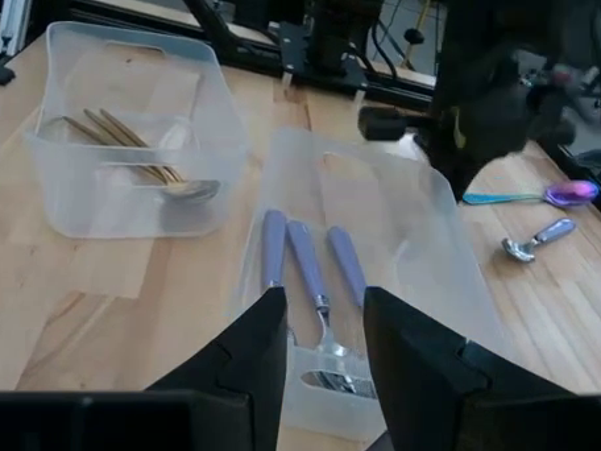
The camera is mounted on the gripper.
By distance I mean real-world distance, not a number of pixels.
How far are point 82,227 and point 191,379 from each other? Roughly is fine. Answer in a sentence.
The real-world distance between point 82,227 and point 191,379 is approximately 268 mm.

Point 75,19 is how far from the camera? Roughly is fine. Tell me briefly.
Along the camera's viewing axis, point 75,19 is 544 mm out.

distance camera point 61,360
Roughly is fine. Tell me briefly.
Looking through the camera, point 61,360 is about 230 mm away.

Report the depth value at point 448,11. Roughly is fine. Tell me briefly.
Along the camera's viewing axis, point 448,11 is 321 mm out.

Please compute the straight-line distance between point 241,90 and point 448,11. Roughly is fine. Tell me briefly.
As the crow flies, point 241,90 to point 448,11 is 290 mm.

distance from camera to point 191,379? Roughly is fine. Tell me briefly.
In camera coordinates, point 191,379 has a depth of 61 mm.

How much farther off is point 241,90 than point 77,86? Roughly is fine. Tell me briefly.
Depth-wise, point 241,90 exceeds point 77,86 by 104 mm.

